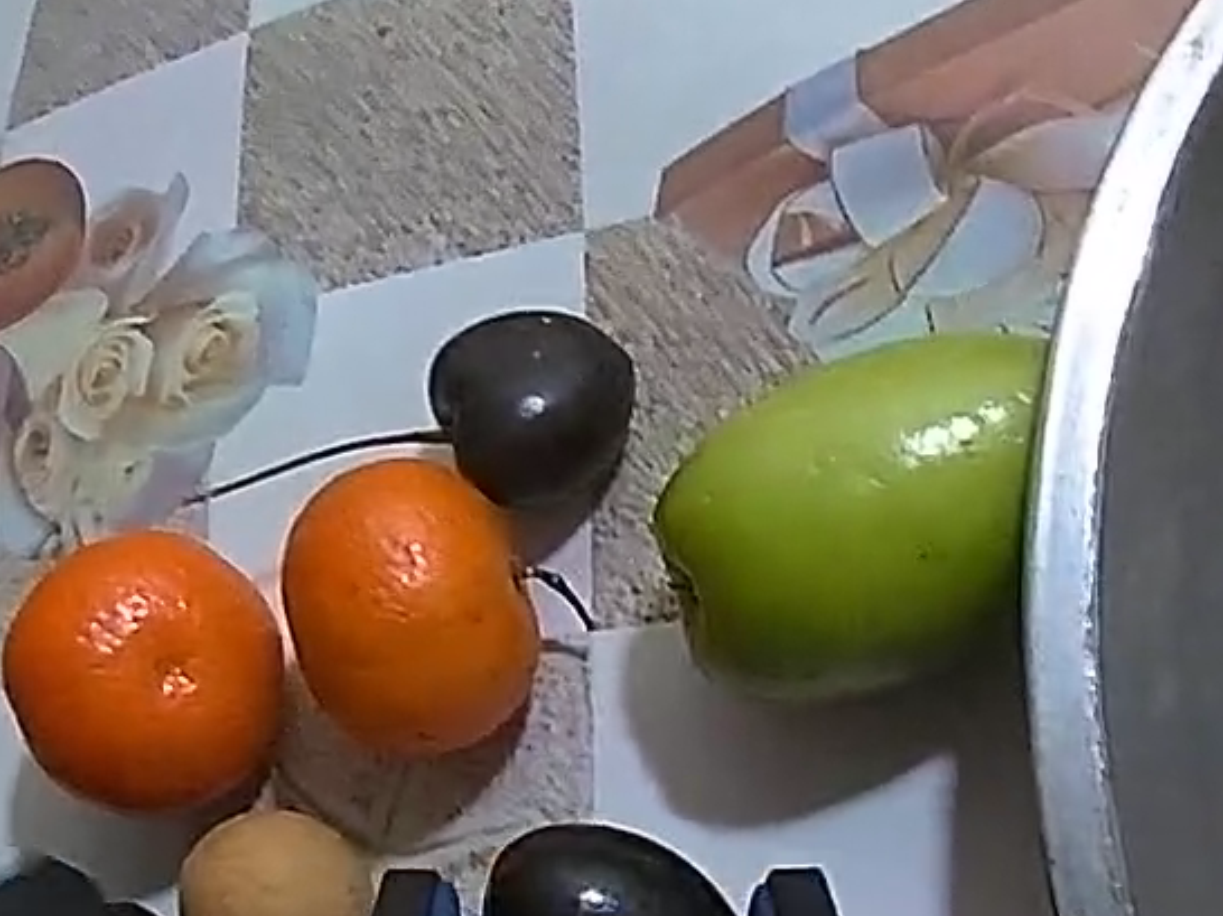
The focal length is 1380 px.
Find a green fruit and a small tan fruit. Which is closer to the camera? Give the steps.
Green fruit: pixel (836, 540), depth ~ 14.0 cm
Small tan fruit: pixel (276, 894), depth ~ 16.9 cm
Comparison: 14.0 < 16.9
Closer to the camera: green fruit
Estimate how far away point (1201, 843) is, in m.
0.13
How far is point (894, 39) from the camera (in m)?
0.19
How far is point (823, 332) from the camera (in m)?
0.18
